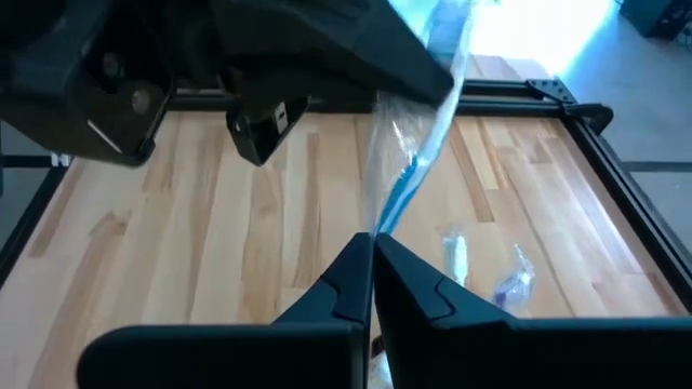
1. What forward distance along the gripper's axis separates the fingertips from the toothbrush @ (416, 162)?
Looking down the gripper's axis, the fingertips are behind the toothbrush @ (416, 162) by 2.7 cm.
2. For alignment with the toothbrush @ (416, 162), is a left correction of the hand required?
No.
